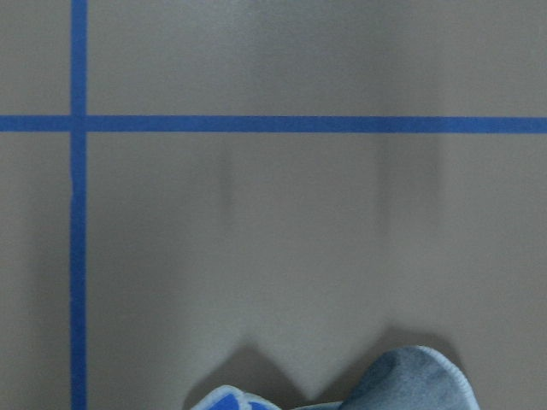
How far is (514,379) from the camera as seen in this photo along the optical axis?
0.834 feet

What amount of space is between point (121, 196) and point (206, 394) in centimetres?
13.6

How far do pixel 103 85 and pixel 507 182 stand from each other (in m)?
0.259

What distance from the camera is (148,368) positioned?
0.250m

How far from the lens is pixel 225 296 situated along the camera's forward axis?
0.250 meters

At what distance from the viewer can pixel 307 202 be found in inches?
9.76

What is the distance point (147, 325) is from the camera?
249mm

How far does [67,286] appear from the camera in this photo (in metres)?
0.248

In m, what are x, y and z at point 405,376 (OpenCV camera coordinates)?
(0.074, 0.098, 0.223)

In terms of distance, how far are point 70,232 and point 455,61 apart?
26.2 centimetres

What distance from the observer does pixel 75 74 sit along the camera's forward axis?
24.2cm

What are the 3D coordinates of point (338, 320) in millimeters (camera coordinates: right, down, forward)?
(40, 74, 251)

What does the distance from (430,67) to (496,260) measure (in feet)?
0.423

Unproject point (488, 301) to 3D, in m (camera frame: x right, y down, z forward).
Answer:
(0.137, 0.062, 0.252)

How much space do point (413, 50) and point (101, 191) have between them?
0.697 ft

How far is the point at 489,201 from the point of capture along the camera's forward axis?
0.819 ft

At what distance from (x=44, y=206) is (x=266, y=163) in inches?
5.52

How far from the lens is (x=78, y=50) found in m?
0.242
